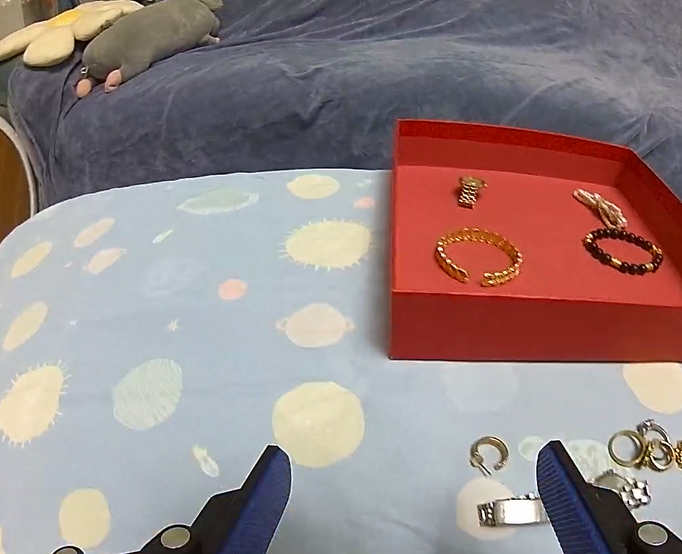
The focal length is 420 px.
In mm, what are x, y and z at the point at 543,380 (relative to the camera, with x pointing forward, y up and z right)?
(201, -54, 108)

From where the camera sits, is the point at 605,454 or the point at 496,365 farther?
the point at 496,365

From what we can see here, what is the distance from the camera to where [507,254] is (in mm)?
284

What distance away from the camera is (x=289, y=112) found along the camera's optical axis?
2.621 feet

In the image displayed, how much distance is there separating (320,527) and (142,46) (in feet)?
3.730

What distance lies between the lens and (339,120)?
31.25 inches

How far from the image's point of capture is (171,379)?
0.220m

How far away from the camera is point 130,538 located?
151 millimetres

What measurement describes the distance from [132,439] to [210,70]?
0.849 m

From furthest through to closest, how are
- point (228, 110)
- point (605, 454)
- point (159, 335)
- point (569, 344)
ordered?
point (228, 110) > point (159, 335) > point (569, 344) > point (605, 454)

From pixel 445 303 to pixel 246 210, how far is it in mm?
217

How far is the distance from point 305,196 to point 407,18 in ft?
2.966

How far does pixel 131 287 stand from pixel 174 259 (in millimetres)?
40

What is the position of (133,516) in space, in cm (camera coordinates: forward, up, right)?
(15.9, -10.6, -10.5)

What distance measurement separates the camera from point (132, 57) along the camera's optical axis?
0.868 meters

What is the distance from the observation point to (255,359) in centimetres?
22.7

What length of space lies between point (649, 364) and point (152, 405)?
0.965 ft

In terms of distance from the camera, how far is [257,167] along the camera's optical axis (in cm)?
85.6

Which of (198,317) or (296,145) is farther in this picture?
(296,145)

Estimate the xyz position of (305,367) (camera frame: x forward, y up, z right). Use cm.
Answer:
(22.0, -4.7, -2.0)

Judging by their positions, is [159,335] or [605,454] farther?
[159,335]

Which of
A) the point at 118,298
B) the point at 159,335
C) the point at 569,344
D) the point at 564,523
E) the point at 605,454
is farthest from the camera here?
the point at 118,298

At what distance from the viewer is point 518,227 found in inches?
12.26
